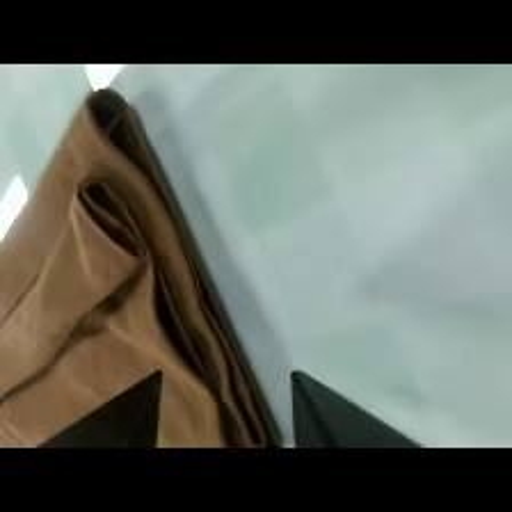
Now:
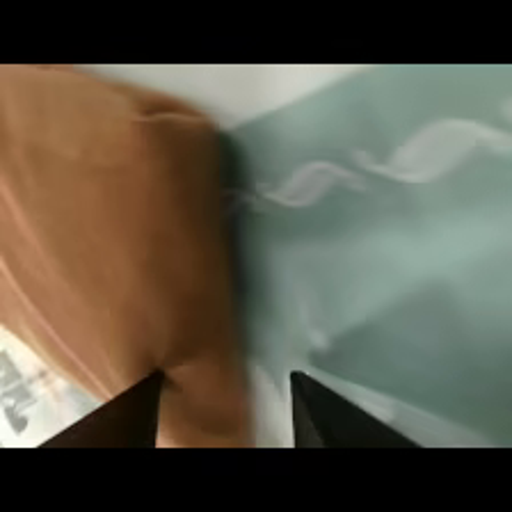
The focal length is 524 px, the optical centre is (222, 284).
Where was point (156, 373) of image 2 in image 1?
on the gripper
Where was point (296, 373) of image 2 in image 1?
on the gripper
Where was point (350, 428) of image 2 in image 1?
on the gripper
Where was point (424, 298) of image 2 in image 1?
out of view
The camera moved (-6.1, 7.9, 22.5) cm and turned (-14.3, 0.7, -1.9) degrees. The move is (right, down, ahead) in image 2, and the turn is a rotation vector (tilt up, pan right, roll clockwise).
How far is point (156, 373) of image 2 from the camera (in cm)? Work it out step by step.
Match in image 1: it moves with the camera, so can't triangulate
Depth by eye: about 18.8 cm
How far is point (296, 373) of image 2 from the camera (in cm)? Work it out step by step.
Match in image 1: it moves with the camera, so can't triangulate
Depth by eye: about 18.9 cm
